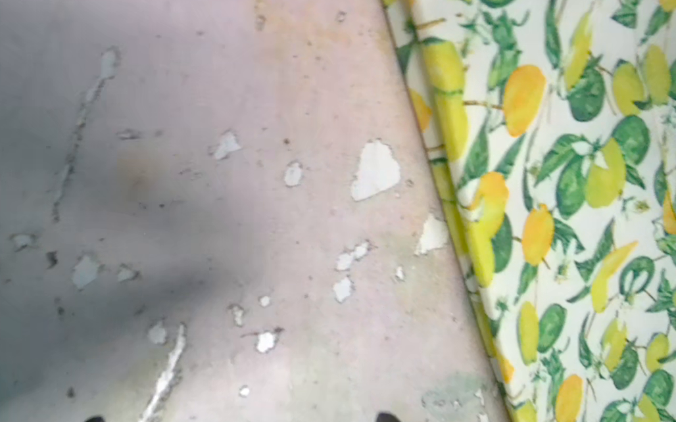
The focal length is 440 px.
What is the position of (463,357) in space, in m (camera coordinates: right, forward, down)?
(0.045, 0.191, 0.052)

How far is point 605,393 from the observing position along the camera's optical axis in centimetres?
24.7

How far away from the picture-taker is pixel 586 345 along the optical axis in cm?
23.0

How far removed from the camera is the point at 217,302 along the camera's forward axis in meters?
0.123

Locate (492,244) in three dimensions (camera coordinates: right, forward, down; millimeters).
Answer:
(51, 170, 10)

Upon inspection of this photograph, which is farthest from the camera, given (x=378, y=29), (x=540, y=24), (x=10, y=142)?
(x=540, y=24)

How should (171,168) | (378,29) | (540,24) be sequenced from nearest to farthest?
1. (171,168)
2. (378,29)
3. (540,24)

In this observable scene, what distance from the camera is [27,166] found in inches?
3.46

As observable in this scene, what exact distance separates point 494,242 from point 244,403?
0.099 meters

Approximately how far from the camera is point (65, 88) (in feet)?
0.294

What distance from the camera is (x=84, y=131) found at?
0.094 meters

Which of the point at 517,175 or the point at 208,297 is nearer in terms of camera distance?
the point at 208,297

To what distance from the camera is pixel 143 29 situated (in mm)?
98

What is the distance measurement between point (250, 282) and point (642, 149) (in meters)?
0.181

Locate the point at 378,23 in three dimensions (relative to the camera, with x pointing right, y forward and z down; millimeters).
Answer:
(12, 141, -55)

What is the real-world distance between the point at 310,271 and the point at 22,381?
0.266 ft

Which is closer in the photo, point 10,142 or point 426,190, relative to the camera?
point 10,142

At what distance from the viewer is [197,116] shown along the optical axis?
0.110 meters

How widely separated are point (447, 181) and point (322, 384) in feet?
0.249

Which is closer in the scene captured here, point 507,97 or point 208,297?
point 208,297

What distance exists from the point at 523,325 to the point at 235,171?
0.432 feet

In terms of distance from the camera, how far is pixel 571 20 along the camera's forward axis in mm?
174

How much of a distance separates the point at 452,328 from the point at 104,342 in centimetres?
12.7
